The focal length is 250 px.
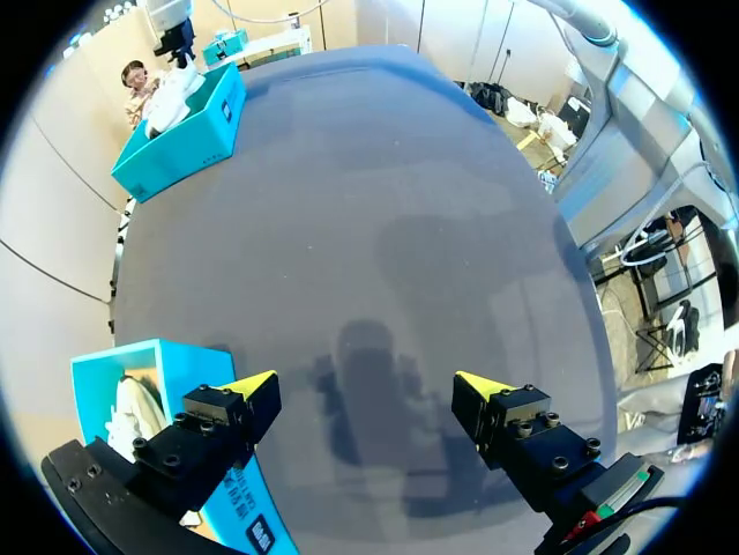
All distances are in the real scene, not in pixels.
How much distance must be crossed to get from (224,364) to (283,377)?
3.30 inches

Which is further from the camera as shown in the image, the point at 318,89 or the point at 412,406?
the point at 318,89

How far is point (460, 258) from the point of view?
0.341 meters

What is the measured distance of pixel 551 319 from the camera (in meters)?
0.309

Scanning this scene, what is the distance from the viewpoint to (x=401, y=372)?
0.957 feet

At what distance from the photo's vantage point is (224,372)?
0.267 metres

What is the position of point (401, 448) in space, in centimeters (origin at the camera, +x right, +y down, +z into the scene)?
(4.3, 21.0, 25.9)

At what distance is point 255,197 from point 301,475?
0.445 m

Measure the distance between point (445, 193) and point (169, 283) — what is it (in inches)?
20.13

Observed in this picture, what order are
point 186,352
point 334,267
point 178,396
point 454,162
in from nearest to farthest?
point 178,396 < point 186,352 < point 334,267 < point 454,162

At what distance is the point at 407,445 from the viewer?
26.0 cm

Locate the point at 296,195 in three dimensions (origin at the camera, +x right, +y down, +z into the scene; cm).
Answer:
(-11.9, -14.6, 37.9)

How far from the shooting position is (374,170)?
39.5cm

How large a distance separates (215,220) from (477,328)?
0.464m

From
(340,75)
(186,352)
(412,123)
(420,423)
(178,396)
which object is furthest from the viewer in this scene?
(340,75)

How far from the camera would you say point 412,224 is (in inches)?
14.12

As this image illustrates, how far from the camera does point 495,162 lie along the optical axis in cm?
41.3

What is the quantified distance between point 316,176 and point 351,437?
40.8 cm

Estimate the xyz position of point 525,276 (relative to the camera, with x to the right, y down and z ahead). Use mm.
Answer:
(253, -10, 332)

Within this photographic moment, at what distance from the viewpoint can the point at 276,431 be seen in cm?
26.4

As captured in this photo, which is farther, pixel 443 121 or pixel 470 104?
pixel 470 104

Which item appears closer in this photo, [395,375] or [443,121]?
[395,375]

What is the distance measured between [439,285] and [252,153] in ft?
1.477
